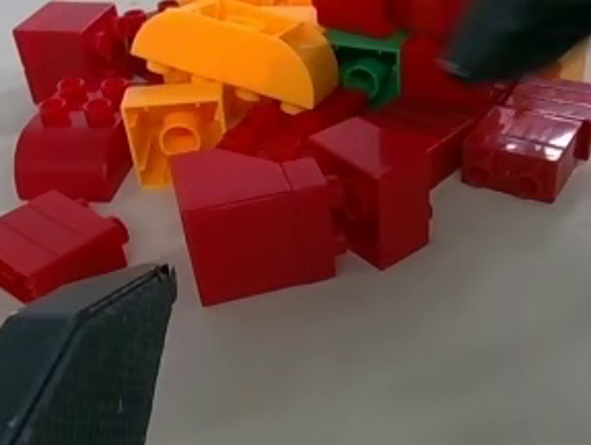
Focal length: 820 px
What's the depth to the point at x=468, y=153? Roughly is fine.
10 inches.
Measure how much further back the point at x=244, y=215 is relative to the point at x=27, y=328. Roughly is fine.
5 inches.
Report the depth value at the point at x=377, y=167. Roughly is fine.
9 inches.
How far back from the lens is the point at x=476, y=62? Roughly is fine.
8 inches.
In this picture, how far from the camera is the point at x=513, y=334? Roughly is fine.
8 inches.
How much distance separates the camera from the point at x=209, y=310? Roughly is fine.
9 inches.
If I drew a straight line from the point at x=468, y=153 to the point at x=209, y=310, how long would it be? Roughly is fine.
4 inches.
